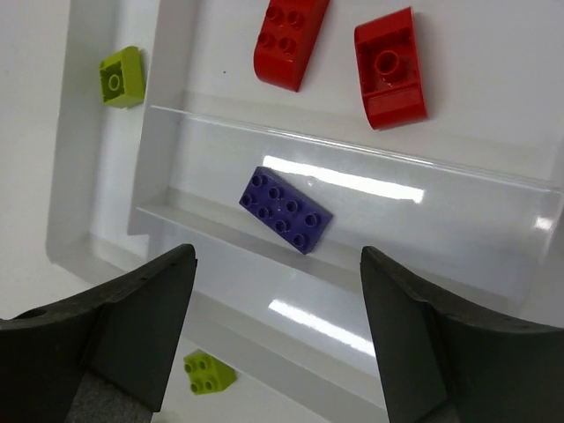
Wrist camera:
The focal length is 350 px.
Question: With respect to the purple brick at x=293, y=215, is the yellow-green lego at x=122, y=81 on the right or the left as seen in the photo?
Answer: Left

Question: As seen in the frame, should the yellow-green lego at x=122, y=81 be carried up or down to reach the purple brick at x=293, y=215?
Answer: Down

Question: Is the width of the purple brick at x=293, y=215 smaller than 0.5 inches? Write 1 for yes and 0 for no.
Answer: 0

